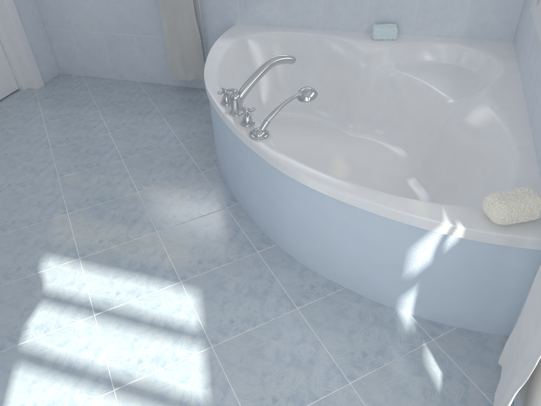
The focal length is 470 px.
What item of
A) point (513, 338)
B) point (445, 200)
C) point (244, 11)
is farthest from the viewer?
point (244, 11)

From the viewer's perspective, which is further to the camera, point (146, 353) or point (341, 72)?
point (341, 72)

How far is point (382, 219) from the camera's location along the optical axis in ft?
4.85

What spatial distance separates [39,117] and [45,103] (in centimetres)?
19

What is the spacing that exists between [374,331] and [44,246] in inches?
55.9

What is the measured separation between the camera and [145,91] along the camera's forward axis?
126 inches

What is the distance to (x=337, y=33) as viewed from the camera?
264 centimetres

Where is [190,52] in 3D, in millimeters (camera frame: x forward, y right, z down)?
(2968, -504, -955)

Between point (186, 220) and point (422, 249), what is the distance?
107 centimetres

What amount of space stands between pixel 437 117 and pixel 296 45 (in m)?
0.95

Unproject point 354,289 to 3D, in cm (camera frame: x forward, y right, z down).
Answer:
(175, 31, 32)

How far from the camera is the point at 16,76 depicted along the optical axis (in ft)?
10.6

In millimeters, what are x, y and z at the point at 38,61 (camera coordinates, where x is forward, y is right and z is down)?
(3291, -1627, -993)

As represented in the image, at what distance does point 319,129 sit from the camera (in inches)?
104

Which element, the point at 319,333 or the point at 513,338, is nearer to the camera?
the point at 513,338

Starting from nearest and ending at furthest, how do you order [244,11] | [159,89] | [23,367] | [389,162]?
[23,367] → [389,162] → [244,11] → [159,89]

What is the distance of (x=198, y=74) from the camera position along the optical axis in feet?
10.0

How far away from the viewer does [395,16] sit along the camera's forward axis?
8.28 ft

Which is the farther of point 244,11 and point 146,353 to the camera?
point 244,11

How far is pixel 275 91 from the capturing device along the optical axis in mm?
2776

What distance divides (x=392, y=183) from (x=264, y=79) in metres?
1.03

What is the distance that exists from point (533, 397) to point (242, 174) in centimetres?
130

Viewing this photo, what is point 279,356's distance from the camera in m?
1.55
